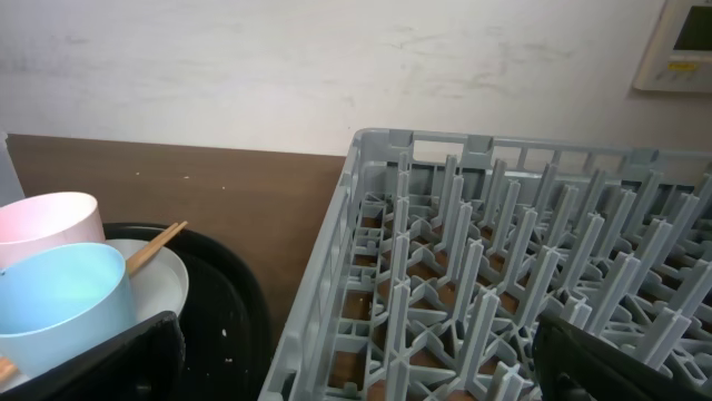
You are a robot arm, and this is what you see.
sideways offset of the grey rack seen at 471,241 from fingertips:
8.5 centimeters right
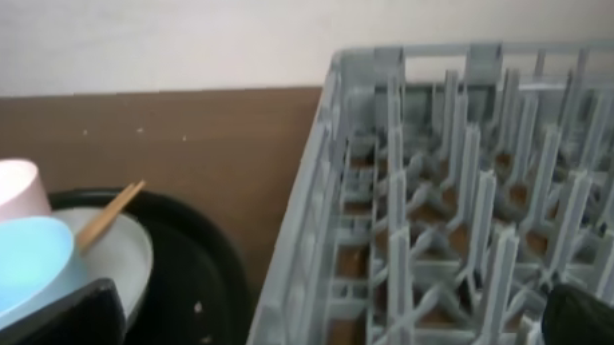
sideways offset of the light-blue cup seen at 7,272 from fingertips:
19.2 centimeters left
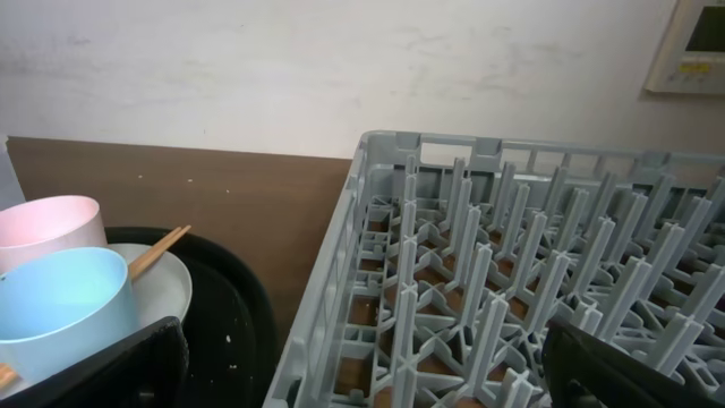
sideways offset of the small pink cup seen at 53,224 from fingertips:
25.3 centimeters left
